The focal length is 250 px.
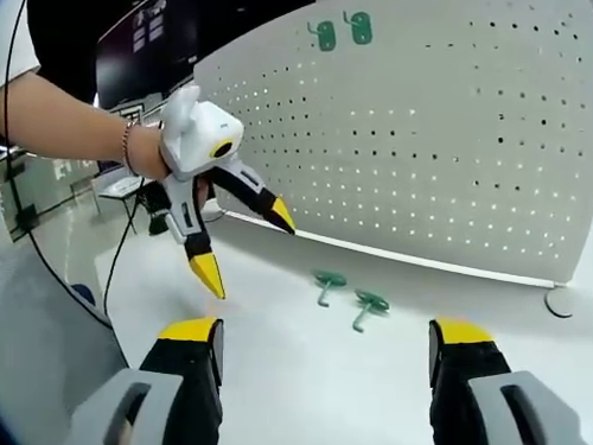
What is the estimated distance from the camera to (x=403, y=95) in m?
0.24

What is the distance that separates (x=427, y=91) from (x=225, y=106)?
0.38 m

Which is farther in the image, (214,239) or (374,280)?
(214,239)

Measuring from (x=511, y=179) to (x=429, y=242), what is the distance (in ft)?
0.45

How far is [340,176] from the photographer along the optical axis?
0.35 metres

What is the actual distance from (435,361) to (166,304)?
1.165 feet

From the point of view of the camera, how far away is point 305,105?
33.2 centimetres

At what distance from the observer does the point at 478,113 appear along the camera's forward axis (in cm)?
19.2

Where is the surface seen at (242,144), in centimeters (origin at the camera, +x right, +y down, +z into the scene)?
(-10.6, -14.8, 45.9)

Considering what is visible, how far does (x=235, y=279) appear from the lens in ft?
1.19

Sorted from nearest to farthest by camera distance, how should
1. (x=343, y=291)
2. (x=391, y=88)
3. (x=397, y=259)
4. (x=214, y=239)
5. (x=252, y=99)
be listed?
(x=391, y=88) < (x=343, y=291) < (x=397, y=259) < (x=252, y=99) < (x=214, y=239)

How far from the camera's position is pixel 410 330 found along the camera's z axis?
22.6cm

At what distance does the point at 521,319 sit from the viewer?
0.587 feet

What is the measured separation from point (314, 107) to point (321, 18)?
0.13 m

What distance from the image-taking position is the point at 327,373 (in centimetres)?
20.4

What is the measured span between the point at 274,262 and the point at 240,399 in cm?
22.9

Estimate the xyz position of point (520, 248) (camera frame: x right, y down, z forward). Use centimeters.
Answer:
(26.6, 3.8, 21.2)

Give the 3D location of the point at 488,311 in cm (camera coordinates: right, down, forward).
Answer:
(21.2, 10.7, 21.1)

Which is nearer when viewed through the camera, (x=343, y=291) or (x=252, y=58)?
(x=343, y=291)

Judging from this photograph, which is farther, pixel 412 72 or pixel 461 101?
pixel 412 72

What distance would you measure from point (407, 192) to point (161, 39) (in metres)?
0.83

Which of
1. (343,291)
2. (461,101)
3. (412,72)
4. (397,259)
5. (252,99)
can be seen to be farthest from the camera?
(252,99)

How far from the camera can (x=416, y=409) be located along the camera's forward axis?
0.479 ft
